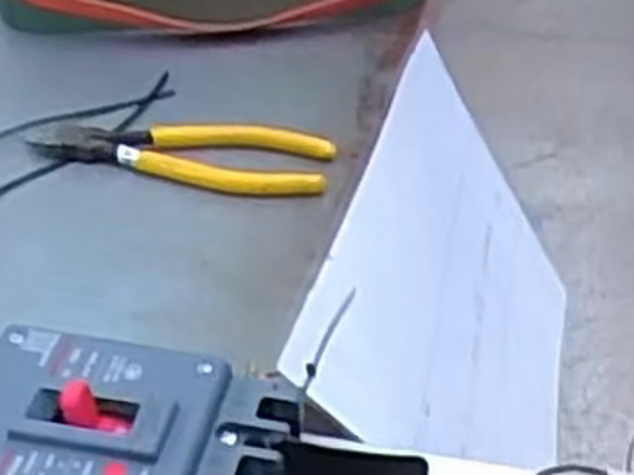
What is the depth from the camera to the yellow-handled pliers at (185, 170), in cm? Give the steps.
Edges: (30, 147), (334, 158)
True size across the view ~ 16.4 cm
Size in pixels = sqrt((334 - 30)**2 + (158 - 147)**2) = 304 px
Focal length ~ 1120 px
Depth = focal length * true size / size in pixels = 1120 * 16.4 / 304 = 60.4 cm
